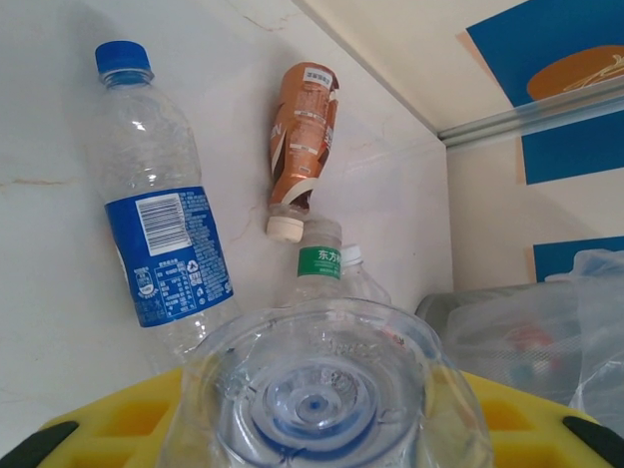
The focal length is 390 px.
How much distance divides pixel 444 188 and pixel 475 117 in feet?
0.481

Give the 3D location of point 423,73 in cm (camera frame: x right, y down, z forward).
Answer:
(17.6, -25.3, 61.2)

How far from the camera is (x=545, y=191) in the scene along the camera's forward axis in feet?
2.229

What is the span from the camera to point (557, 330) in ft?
1.460

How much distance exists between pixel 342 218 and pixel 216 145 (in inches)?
7.26

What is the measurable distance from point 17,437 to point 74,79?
20.9 centimetres

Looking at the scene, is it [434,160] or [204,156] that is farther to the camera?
[434,160]

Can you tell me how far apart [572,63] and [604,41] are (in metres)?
0.048

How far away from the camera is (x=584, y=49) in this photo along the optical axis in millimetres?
549

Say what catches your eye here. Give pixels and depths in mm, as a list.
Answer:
- green-label bottle [319, 262]: 350 mm
- brown bottle [303, 143]: 346 mm
- blue-label bottle [163, 252]: 226 mm

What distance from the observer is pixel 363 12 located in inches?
19.53

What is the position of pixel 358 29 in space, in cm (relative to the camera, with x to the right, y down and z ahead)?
(6.3, -27.6, 52.5)

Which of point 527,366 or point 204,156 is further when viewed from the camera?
point 527,366

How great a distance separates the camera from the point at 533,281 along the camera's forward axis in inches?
26.13

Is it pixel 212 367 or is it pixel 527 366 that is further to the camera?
pixel 527 366

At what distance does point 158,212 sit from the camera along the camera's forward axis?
226mm

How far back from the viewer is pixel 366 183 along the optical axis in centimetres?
51.4

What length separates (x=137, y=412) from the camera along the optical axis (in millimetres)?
71
